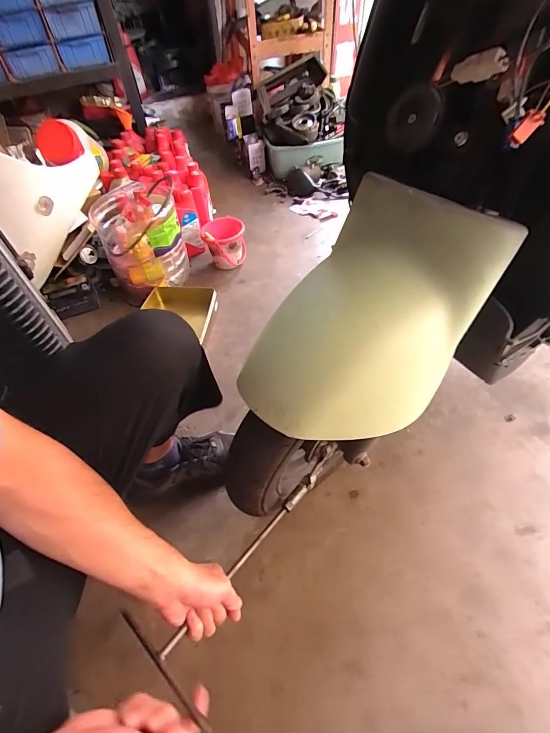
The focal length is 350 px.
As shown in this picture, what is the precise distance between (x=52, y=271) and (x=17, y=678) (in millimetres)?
1100

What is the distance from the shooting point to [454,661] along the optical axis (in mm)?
589

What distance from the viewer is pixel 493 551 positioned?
0.689 meters

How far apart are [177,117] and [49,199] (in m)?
1.660

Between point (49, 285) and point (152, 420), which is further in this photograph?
point (49, 285)

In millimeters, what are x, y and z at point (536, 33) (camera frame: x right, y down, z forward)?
(207, -267, 287)

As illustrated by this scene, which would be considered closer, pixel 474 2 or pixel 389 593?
pixel 474 2

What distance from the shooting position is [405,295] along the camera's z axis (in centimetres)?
40.6

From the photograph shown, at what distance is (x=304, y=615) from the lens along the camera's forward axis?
0.637 metres

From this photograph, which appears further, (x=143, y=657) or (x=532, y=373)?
(x=532, y=373)

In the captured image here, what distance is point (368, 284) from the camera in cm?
42.7

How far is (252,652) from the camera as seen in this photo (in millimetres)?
606

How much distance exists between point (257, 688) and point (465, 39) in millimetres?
885

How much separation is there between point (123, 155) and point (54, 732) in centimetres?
171.5

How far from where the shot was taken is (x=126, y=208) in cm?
111.4

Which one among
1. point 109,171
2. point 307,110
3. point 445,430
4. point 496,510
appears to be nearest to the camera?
point 496,510

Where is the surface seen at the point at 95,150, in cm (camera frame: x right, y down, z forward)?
(-70.8, -85.3, 131.7)

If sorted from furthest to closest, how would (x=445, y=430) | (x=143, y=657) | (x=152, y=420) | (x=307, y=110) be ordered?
(x=307, y=110) > (x=445, y=430) > (x=143, y=657) > (x=152, y=420)

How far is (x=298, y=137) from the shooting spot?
1.544 meters

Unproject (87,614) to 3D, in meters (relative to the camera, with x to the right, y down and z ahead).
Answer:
(-0.347, 0.455, 0.637)

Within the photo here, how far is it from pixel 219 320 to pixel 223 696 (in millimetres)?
879

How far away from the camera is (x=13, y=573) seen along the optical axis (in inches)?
13.22

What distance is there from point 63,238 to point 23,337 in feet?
1.602
